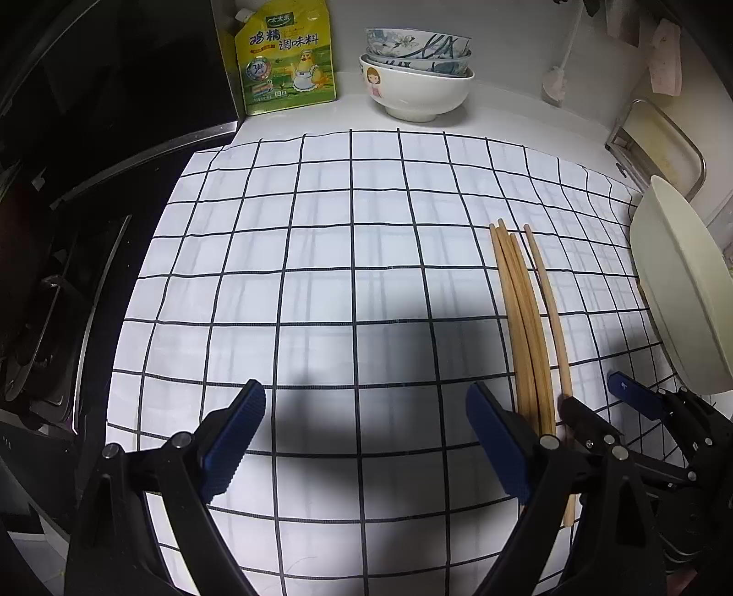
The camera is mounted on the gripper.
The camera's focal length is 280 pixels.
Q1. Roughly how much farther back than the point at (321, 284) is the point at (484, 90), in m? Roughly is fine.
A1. In this image, the point at (484, 90) is behind the point at (321, 284) by roughly 0.12 m.

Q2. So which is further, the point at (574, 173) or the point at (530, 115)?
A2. Of the point at (574, 173) and the point at (530, 115), the more remote from the camera is the point at (530, 115).

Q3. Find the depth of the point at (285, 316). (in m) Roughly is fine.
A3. The camera sees the point at (285, 316) at a depth of 0.17 m.

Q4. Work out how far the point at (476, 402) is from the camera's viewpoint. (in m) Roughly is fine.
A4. The camera sees the point at (476, 402) at a depth of 0.10 m.

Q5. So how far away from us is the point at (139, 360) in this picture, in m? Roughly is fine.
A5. The point at (139, 360) lies at roughly 0.15 m from the camera.

